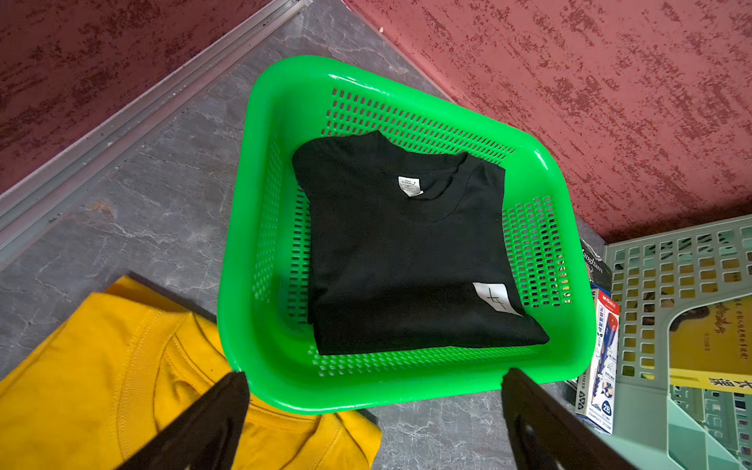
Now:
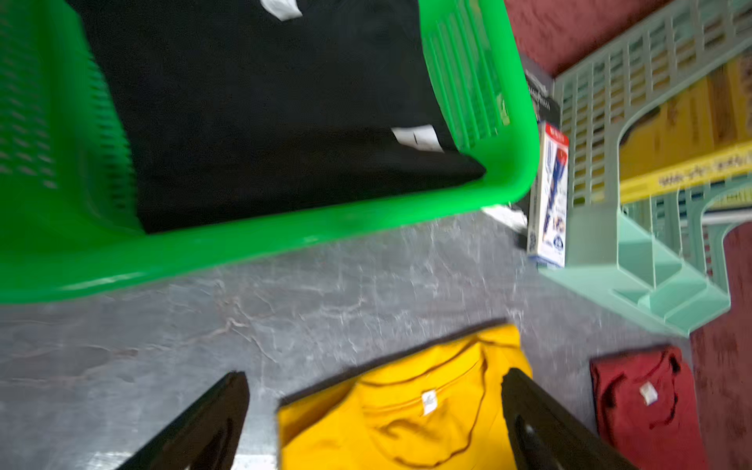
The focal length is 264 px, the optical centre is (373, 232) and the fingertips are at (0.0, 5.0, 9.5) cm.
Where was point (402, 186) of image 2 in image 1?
[482, 340]
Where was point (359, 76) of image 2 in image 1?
[455, 239]
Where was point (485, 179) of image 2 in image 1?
[549, 350]
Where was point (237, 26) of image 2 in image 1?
[383, 200]
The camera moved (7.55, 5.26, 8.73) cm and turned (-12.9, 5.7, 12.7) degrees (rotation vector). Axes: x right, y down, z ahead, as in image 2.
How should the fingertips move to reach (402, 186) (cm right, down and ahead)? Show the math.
Match in image 1: (482, 340)
Lens distortion: small, but non-square pixels can throw off triangulation
Depth by eye ≈ 21.6 cm
Right of the camera ≈ 2.4 cm
Down from the camera ≈ -3.5 cm
Offset = (right, down, depth) - fingertips = (2.4, -3.5, 21.6) - (0.0, 5.0, 9.5) = (2.4, -8.5, 12.1) cm
Is that point where the fingertips would close? no
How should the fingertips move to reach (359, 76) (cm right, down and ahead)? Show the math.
Match in image 1: (455, 239)
Lens distortion: small, but non-square pixels can throw off triangulation
Depth by eye ≈ 25.3 cm
Right of the camera ≈ -1.3 cm
Down from the camera ≈ -14.0 cm
Offset = (right, down, depth) - fingertips = (-1.3, -14.0, 25.3) - (0.0, 5.0, 9.5) = (-1.3, -19.0, 15.8) cm
Is that point where the fingertips would close? no
